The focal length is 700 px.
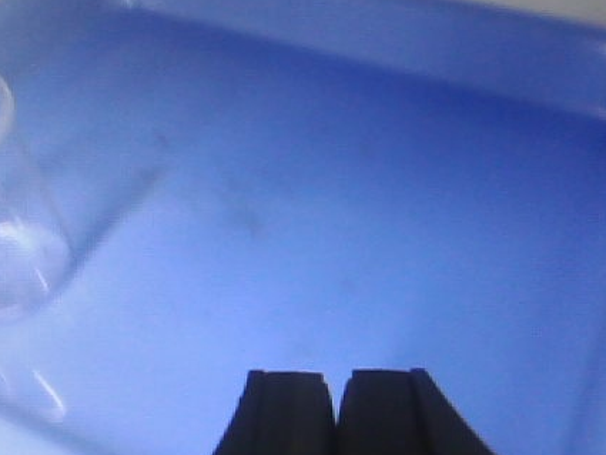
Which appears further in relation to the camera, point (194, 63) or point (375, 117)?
point (194, 63)

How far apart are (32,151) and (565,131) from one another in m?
0.24

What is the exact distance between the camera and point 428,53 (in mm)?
343

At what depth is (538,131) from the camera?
0.31m

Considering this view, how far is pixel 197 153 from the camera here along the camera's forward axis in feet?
1.06

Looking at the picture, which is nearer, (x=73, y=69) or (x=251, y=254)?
(x=251, y=254)

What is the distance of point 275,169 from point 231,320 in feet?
0.27

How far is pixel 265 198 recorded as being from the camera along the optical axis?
0.30 metres

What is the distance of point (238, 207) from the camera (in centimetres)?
29.9

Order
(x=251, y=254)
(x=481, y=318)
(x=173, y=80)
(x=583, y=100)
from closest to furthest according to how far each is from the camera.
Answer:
(x=481, y=318) → (x=251, y=254) → (x=583, y=100) → (x=173, y=80)

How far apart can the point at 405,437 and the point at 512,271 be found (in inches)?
7.31

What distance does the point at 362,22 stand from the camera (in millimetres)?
352

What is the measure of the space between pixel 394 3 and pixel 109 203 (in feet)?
0.54

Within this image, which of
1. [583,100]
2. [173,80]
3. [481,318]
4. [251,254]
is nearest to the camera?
[481,318]

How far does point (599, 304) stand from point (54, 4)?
1.008 feet

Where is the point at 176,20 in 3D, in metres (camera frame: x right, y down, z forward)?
(-0.069, -0.112, 0.388)

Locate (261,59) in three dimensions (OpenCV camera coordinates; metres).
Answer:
(-0.021, -0.086, 0.363)

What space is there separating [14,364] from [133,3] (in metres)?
0.23

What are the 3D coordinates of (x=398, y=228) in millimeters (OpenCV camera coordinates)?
(38, 1, 284)

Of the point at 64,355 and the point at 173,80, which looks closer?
the point at 64,355

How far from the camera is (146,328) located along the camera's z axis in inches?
10.23

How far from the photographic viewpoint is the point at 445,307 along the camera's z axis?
0.26 meters

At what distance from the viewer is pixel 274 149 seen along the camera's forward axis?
1.052ft
